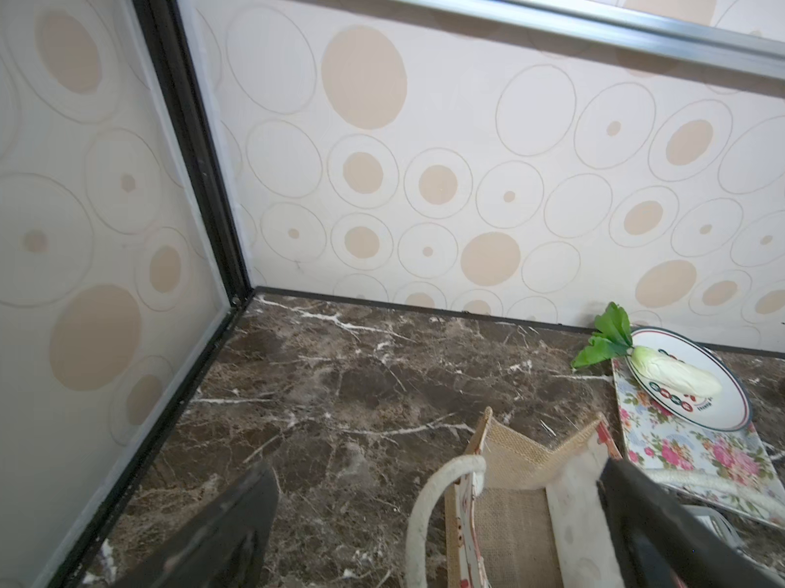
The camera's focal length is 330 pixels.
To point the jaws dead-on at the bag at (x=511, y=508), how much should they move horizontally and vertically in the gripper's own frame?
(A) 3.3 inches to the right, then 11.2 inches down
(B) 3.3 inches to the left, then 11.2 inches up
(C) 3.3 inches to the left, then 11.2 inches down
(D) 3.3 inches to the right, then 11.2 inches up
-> A
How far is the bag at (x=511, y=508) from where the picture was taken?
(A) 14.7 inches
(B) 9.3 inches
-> A
